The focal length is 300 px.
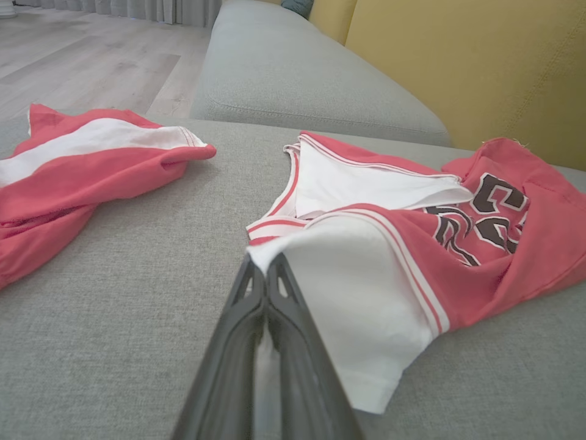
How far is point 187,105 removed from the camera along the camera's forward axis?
1.358 meters

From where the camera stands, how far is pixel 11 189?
0.168 m

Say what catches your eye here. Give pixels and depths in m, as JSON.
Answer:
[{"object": "yellow backrest", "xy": [484, 60], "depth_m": 0.666}, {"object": "garment", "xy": [544, 232], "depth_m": 0.242}]

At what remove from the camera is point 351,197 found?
261 mm

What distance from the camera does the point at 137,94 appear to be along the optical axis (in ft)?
4.452

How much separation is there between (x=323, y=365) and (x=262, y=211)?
0.179 meters

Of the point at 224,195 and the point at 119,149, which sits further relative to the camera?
the point at 224,195

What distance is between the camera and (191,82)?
5.323 ft

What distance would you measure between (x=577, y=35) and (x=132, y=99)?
146.4cm

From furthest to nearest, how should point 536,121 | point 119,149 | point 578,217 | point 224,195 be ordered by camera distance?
1. point 536,121
2. point 578,217
3. point 224,195
4. point 119,149

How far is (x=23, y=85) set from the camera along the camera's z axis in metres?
1.210

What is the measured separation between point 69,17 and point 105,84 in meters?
1.958

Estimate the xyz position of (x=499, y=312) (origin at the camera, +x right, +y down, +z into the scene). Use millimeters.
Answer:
(134, 61, 202)

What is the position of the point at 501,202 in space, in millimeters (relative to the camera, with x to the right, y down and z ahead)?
(179, -15, 271)

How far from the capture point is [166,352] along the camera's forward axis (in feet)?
0.468

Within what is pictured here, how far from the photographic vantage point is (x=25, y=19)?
2.188 meters

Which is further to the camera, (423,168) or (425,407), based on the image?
(423,168)

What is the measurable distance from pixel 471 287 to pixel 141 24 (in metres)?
3.559
